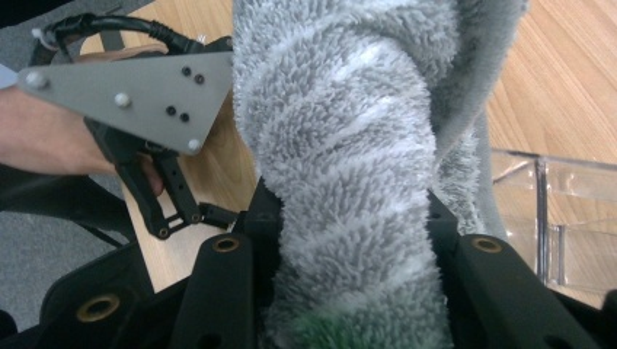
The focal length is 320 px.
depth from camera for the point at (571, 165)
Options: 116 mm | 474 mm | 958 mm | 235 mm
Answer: 235 mm
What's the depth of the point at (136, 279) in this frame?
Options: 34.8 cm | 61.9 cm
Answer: 34.8 cm
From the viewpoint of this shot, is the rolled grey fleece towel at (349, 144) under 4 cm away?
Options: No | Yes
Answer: No
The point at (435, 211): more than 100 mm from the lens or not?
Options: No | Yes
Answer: No
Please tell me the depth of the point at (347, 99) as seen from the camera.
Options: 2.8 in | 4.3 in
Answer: 2.8 in
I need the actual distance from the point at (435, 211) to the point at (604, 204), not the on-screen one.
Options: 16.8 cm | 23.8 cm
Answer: 23.8 cm
